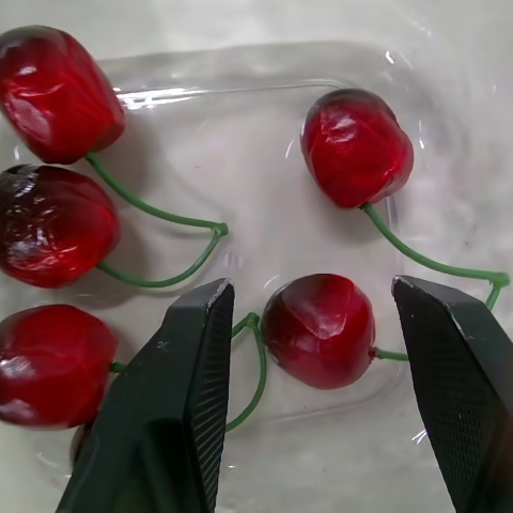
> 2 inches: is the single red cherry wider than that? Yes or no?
no
